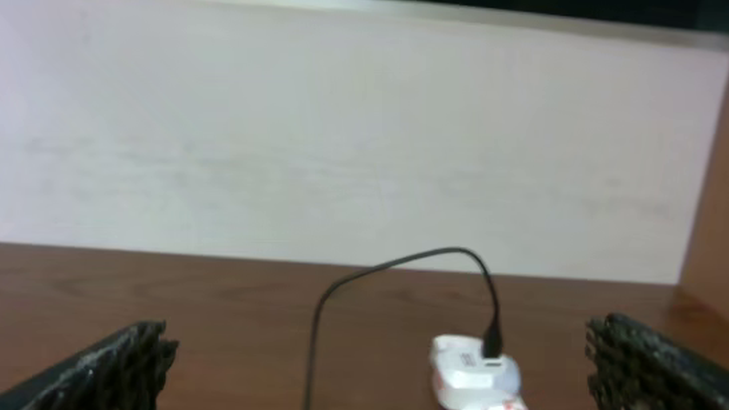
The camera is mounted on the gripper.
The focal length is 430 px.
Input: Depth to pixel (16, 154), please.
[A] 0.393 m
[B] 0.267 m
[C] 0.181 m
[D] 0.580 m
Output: [D] 0.580 m
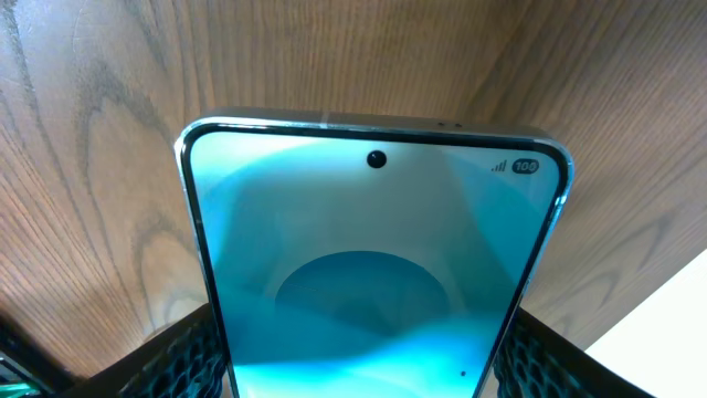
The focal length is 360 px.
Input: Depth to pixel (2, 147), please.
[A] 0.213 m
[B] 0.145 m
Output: [A] 0.213 m
